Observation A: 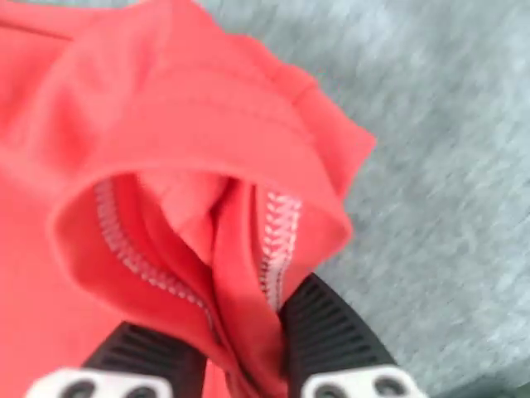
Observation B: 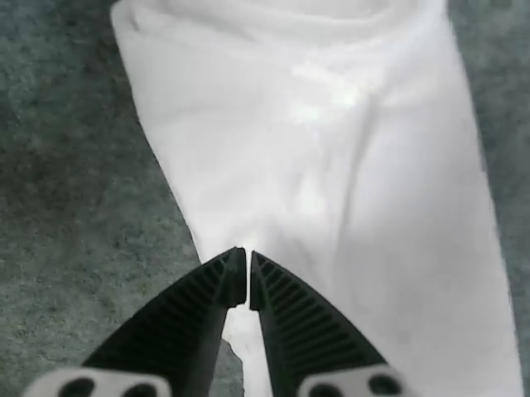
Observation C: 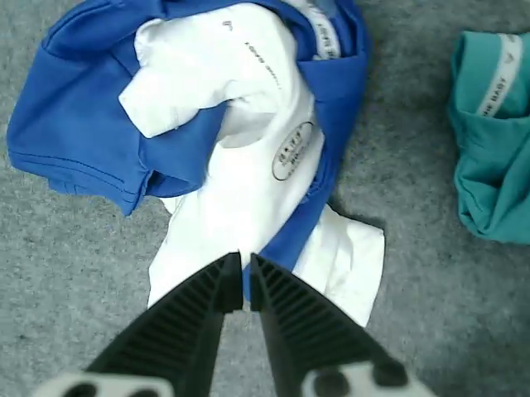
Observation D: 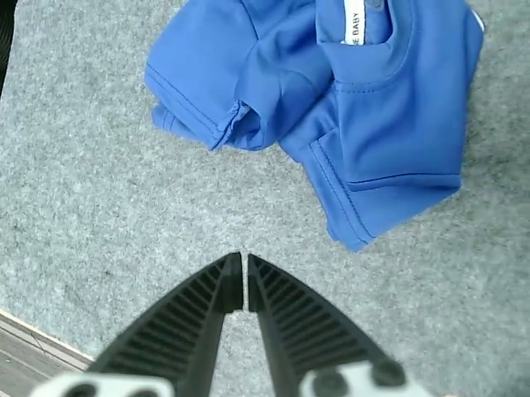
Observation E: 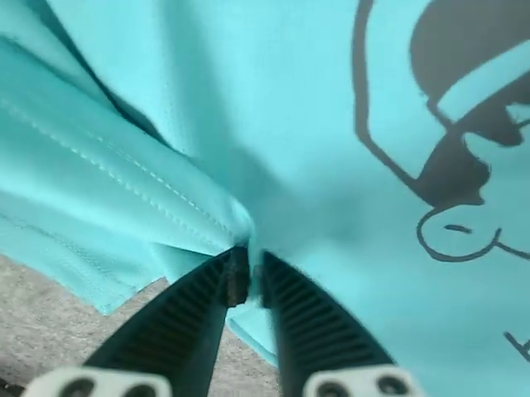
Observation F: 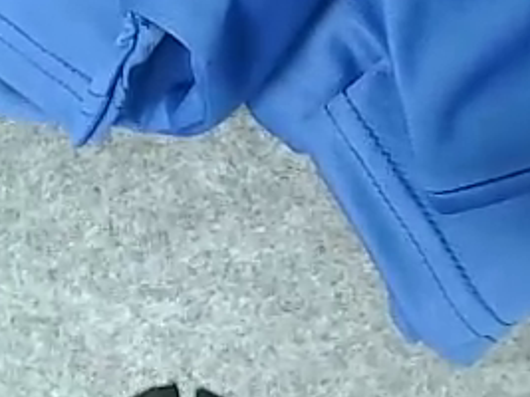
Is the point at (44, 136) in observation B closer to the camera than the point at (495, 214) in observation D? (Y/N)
Y

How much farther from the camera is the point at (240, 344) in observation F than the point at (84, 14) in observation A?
155 millimeters

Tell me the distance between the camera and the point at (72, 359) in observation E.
Approx. 213 millimeters

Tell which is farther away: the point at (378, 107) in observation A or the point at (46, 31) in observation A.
The point at (378, 107) in observation A

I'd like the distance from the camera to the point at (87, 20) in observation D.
Approx. 321 millimeters

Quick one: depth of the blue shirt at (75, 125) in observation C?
Approx. 240 millimeters

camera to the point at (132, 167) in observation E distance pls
Approx. 124 millimeters

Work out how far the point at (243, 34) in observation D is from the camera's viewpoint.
Approx. 254 millimeters

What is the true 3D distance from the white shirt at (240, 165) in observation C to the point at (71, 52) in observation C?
Approx. 106 millimeters

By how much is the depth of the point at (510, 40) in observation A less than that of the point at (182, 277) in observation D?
161 millimeters

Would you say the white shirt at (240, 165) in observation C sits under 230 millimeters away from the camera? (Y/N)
Y

